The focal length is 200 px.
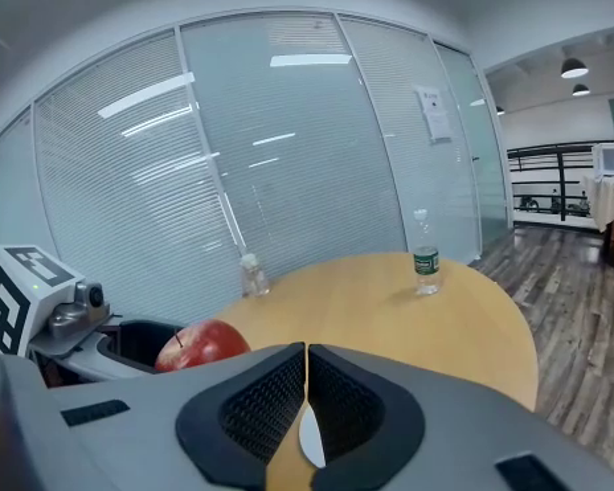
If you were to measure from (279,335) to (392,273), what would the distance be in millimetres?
429

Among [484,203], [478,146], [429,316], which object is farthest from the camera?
[484,203]

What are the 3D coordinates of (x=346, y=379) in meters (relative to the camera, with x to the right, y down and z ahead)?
(0.016, 0.053, 0.070)

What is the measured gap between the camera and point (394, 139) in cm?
121.3

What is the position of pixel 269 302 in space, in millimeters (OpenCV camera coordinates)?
(-147, 222, 755)

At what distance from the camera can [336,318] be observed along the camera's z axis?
534 millimetres

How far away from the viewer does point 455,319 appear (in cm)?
36.7

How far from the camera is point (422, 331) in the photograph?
37.8cm

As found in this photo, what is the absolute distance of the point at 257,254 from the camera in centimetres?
105.1

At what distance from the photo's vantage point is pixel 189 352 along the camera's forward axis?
11.4 centimetres

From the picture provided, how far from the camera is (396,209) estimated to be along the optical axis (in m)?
1.293

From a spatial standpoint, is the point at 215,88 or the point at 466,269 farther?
the point at 215,88

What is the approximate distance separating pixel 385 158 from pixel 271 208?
2.695 feet

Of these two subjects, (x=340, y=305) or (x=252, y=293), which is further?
(x=252, y=293)

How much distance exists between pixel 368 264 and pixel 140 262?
1.112 meters

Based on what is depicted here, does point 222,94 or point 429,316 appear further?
point 222,94

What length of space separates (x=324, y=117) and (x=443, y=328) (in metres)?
1.168

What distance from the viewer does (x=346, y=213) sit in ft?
3.860

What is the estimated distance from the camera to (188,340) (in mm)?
122

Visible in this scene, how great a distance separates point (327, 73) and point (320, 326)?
4.495ft

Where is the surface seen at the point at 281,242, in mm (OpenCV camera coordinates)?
(-141, -14, 1081)

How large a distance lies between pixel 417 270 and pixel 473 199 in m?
1.805

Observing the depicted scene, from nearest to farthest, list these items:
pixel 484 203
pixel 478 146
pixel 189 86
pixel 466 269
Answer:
pixel 466 269, pixel 189 86, pixel 478 146, pixel 484 203
